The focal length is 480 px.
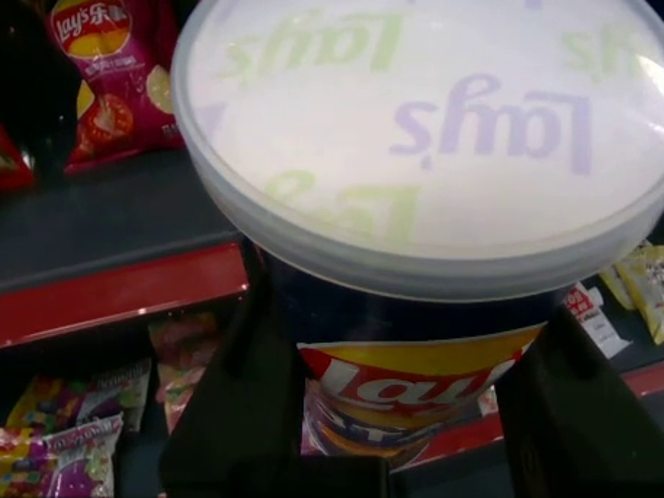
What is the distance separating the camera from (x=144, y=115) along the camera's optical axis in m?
0.482

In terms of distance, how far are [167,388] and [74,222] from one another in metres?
0.381

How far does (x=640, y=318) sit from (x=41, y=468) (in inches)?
36.94

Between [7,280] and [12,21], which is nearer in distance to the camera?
[7,280]

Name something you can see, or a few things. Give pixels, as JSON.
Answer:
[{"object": "held can", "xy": [438, 144]}]

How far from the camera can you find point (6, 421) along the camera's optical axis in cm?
74.7

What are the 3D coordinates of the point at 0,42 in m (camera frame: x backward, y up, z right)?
(-0.524, 0.221, -0.353)

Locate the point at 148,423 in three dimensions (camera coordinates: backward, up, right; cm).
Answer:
(-71.6, -26.2, -27.2)

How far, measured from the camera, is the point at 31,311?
362mm

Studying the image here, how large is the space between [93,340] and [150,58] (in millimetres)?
530

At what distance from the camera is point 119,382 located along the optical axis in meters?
0.767

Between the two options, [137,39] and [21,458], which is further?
[21,458]

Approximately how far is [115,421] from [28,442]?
0.454ft

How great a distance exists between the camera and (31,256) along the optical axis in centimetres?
38.4

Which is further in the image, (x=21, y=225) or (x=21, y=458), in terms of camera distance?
(x=21, y=458)

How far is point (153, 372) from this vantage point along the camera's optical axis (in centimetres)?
77.8

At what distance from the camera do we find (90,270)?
0.362 m

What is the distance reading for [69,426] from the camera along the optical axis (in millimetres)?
710
